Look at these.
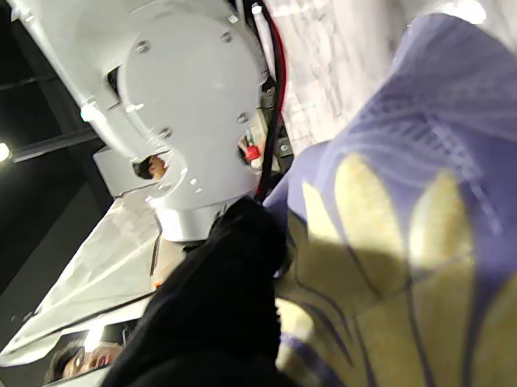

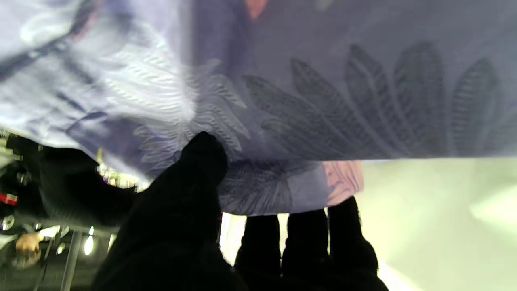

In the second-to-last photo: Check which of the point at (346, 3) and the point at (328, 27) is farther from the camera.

The point at (328, 27).

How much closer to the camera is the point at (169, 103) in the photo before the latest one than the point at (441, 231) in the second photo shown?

294 mm.

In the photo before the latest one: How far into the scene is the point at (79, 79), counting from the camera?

231 mm.

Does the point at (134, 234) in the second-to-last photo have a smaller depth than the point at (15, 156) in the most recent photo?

No.

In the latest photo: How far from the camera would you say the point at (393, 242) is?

538 mm.

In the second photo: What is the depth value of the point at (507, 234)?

452 mm.

